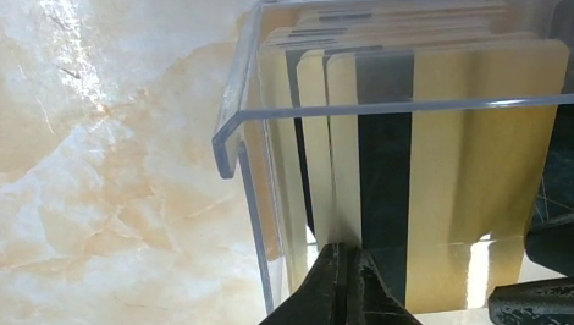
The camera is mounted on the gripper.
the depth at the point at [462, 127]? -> Maybe 12.2 cm.
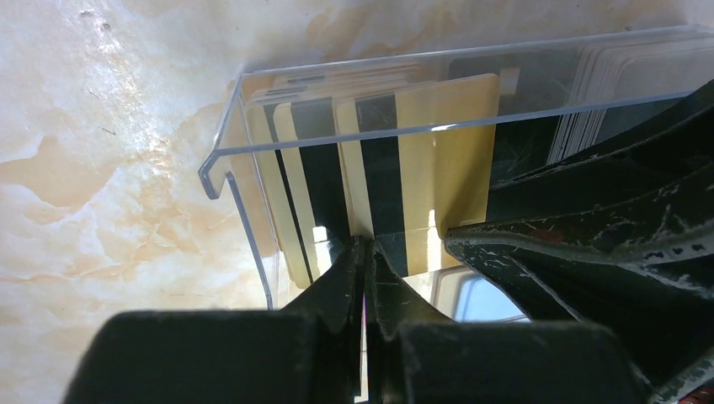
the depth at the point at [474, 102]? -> Maybe 11.1 cm.
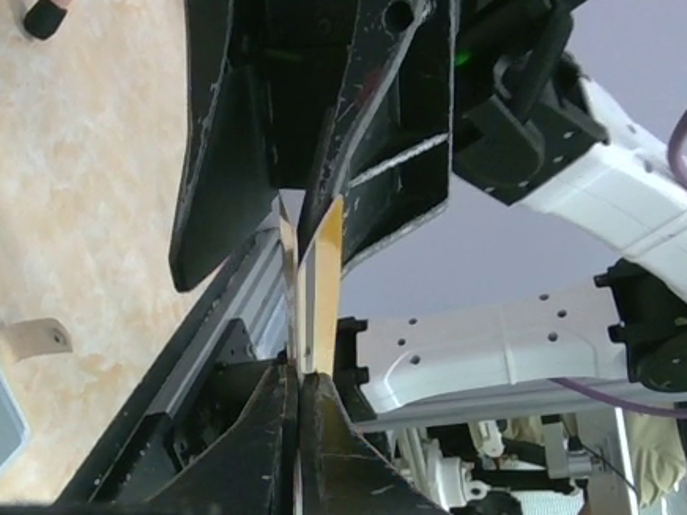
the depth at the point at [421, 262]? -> Maybe 87.2 cm.
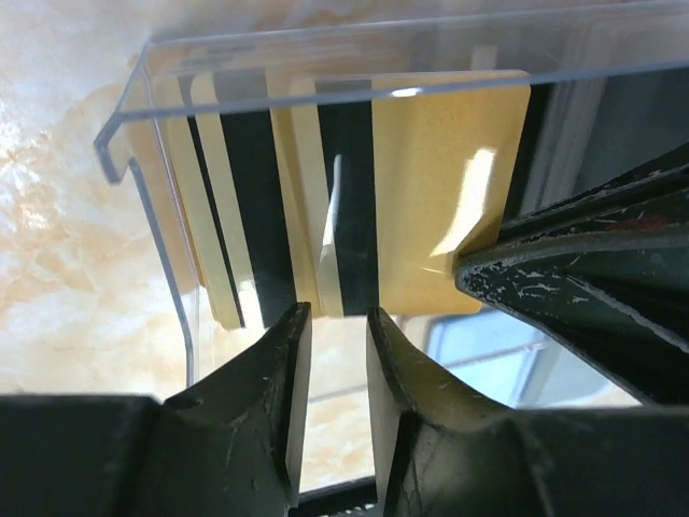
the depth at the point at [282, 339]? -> Maybe 10.9 cm.
